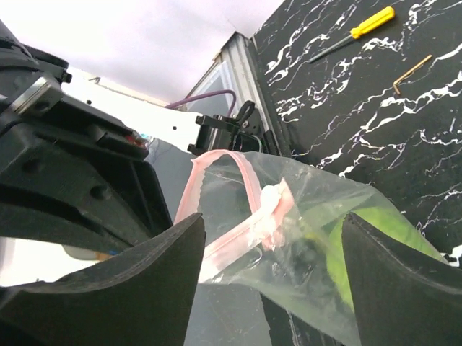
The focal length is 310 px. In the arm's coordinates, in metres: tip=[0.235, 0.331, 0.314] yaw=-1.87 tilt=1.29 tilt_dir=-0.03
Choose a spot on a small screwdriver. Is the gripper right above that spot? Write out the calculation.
Small screwdriver: at (385, 14)
Spot straight below the gripper: (448, 248)
Offset right in the picture ≈ -0.021 m
Offset up in the picture ≈ 0.338 m
Picture right, in the arm's axes = (cos(yaw), sin(yaw)) = (cos(-1.87), sin(-1.87)) = (-0.295, -0.956)
Picture up, in the arm's axes = (-sin(yaw), cos(yaw)) = (0.956, -0.295)
Move = offset right * picture right + offset up * picture up = -0.021 * (-0.295, -0.956) + 0.338 * (0.956, -0.295) = (0.329, -0.080) m
Goal = tip + move = (0.235, 0.331) + (0.329, -0.080) = (0.564, 0.251) m
Distance to move = sqrt(0.329^2 + (-0.080)^2) = 0.339 m
Lined up (within 0.02 m)? 0.339 >= 0.02, so no
